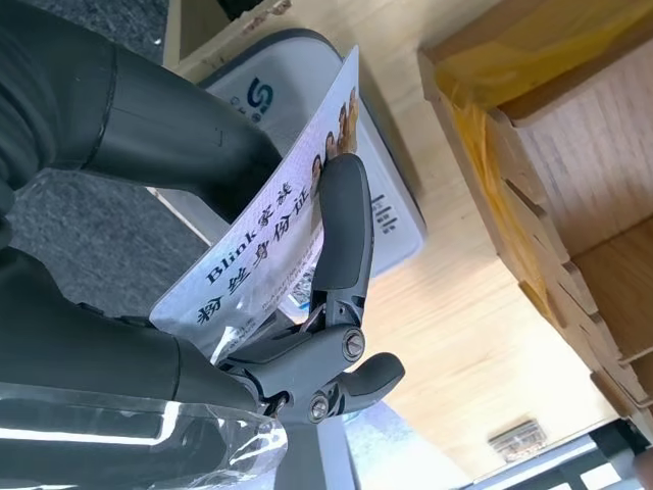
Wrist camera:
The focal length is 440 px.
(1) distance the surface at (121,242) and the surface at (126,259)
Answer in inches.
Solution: 2.3 inches.
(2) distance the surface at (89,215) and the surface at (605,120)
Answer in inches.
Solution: 42.3 inches.
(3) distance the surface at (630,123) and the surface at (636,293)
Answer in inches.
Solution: 2.8 inches.
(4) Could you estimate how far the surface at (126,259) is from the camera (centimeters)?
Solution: 111.9 centimeters.
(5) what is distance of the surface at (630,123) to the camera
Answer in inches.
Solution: 7.3 inches.
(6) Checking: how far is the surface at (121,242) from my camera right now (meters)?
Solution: 1.084 meters.
